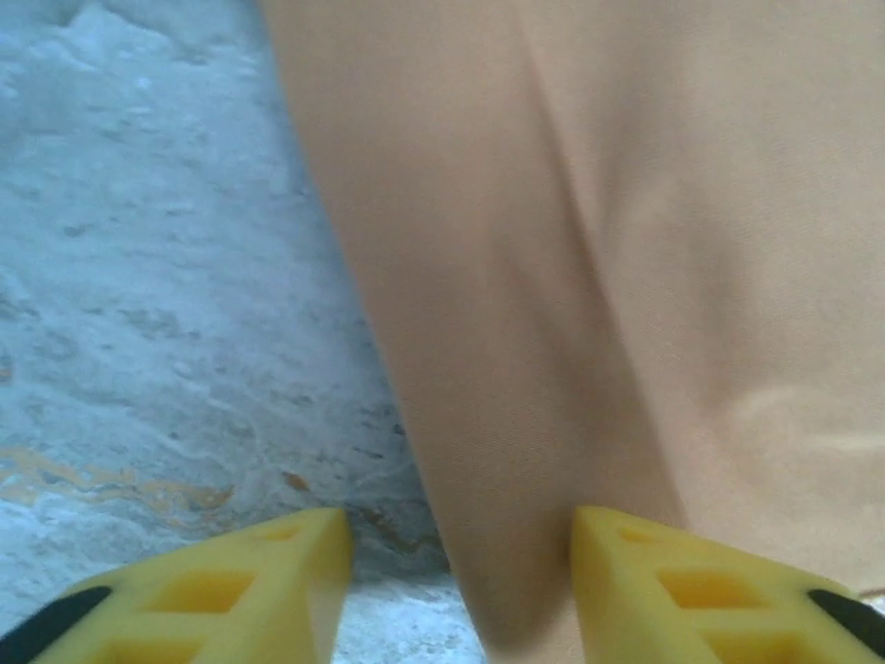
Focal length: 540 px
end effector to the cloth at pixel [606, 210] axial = 1.3cm
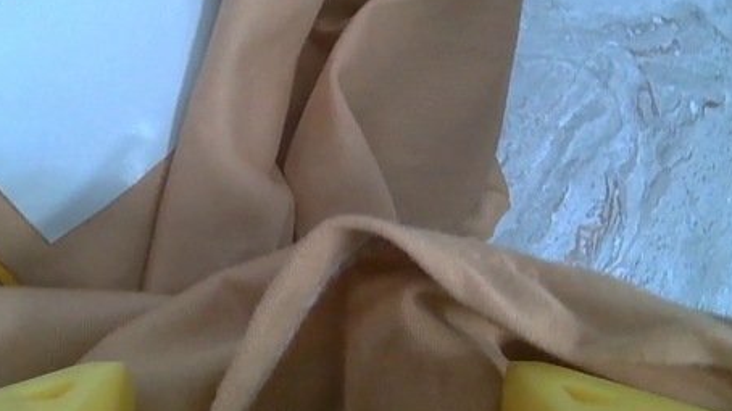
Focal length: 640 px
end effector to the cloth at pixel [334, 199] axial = 6.1cm
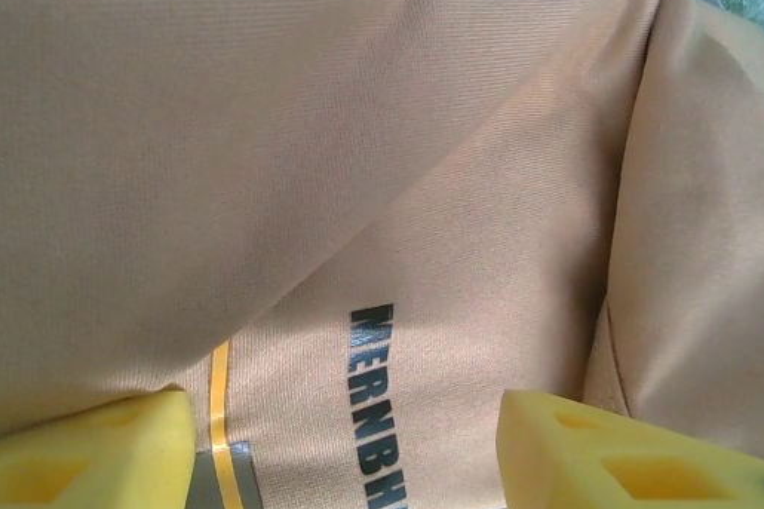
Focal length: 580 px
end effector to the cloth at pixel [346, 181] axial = 1.4cm
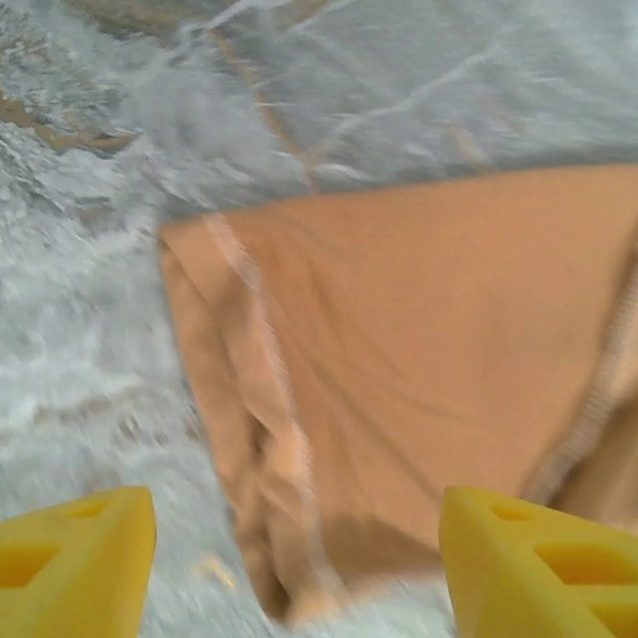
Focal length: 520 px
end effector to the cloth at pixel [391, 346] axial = 9.3cm
